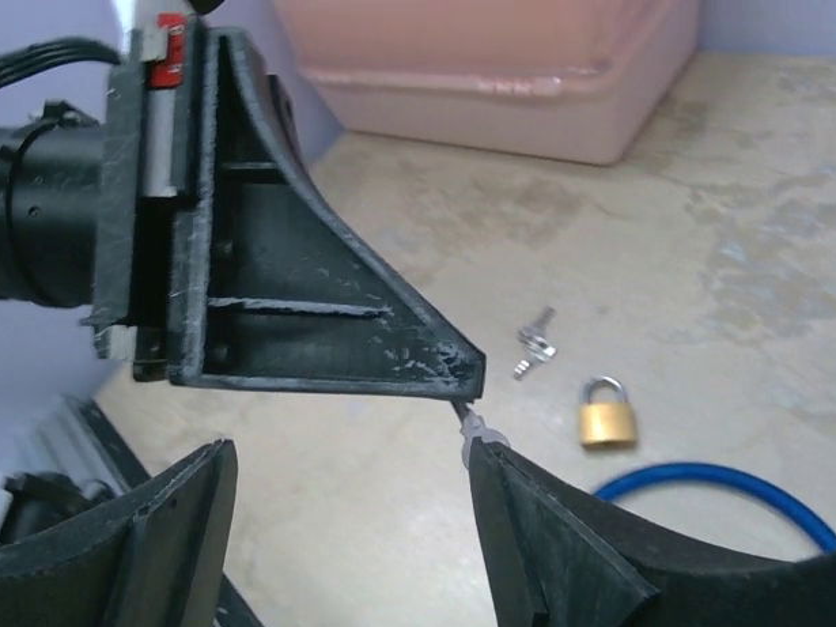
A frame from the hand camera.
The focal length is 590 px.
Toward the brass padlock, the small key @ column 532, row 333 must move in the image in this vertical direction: down.
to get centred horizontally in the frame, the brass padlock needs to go left.
